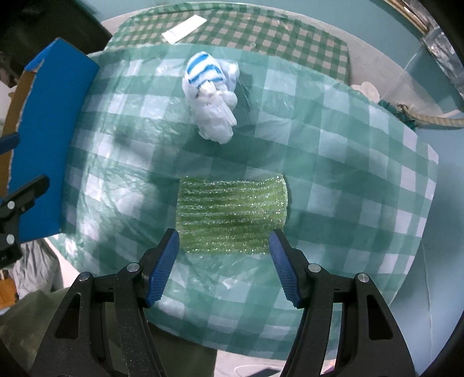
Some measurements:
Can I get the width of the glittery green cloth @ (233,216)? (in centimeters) 7.1 centimeters.
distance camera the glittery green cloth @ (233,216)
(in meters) 0.166 meters.
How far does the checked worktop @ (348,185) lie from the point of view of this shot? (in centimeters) 16.0 centimeters.
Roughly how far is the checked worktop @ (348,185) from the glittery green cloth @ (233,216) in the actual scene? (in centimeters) 12.8 centimeters.
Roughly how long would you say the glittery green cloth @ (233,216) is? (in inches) 4.4 inches.
